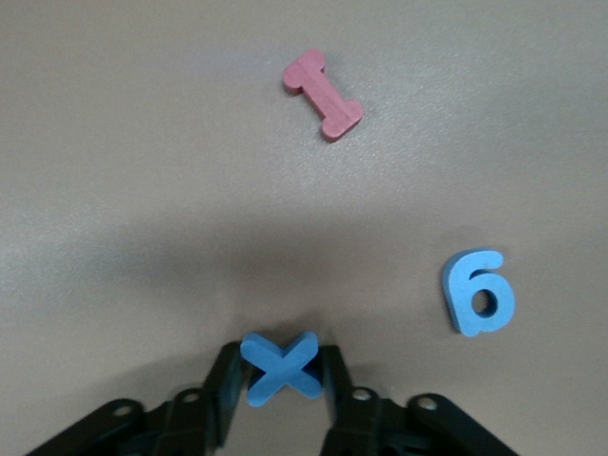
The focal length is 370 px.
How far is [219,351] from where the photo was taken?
0.154 m

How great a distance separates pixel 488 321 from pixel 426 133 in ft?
0.255

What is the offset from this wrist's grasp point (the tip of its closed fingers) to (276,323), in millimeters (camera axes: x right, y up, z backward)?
(-1, 21, 11)

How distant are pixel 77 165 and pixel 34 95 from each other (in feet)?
0.105

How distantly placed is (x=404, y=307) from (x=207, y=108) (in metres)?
0.113

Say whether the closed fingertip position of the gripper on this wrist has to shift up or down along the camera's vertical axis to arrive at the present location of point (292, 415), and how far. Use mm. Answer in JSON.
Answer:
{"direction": "down", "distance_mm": 20}

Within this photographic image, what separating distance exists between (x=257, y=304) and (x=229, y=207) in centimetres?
4.1

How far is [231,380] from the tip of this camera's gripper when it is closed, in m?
0.029

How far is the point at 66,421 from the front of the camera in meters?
0.158

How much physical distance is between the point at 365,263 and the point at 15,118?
0.500 feet

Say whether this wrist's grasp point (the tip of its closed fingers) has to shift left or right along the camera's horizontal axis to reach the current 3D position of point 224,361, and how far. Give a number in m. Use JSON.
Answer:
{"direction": "left", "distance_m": 0.021}

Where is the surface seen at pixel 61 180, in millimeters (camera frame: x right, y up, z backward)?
(-100, 20, -148)

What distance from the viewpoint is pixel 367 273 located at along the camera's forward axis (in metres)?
0.150

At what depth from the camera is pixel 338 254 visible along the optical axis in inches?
5.88

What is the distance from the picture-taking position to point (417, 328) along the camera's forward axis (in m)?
0.152

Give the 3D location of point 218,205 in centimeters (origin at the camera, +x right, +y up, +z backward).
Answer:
(-3.6, 1.0, -14.8)

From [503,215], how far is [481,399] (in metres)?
0.078

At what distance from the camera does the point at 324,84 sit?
0.448 ft

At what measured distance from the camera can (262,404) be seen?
15.6cm

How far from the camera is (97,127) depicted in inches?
5.76

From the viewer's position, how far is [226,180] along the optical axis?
0.147 m

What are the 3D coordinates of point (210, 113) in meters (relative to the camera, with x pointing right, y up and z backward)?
(-0.038, 0.046, -0.145)
